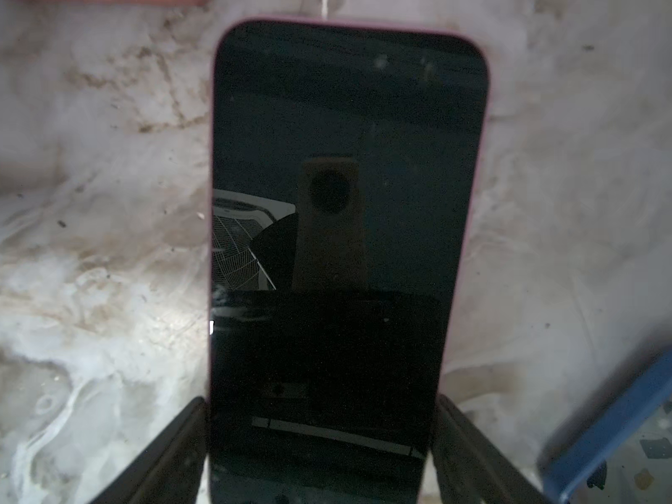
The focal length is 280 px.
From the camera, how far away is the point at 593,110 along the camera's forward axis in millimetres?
85

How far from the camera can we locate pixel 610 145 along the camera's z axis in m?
0.087

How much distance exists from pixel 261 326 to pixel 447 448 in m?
0.064

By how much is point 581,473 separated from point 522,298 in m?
0.055

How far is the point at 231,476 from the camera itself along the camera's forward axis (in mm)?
92

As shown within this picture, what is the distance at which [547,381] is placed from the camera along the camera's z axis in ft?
0.325

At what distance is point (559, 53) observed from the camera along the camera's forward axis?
0.269ft

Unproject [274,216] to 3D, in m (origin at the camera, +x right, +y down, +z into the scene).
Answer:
(-0.018, -0.009, 0.078)

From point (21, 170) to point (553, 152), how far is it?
15.9cm

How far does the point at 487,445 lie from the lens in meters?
0.073

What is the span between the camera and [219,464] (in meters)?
0.091

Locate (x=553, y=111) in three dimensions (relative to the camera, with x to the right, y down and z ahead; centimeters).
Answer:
(6.2, -3.8, 8.4)

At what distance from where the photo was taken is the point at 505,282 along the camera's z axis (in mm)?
93

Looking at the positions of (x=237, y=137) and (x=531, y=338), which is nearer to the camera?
(x=237, y=137)

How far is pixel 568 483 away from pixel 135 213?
15.9cm

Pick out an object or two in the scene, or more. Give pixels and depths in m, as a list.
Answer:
- blue-edged phone [620,427]: 0.092 m
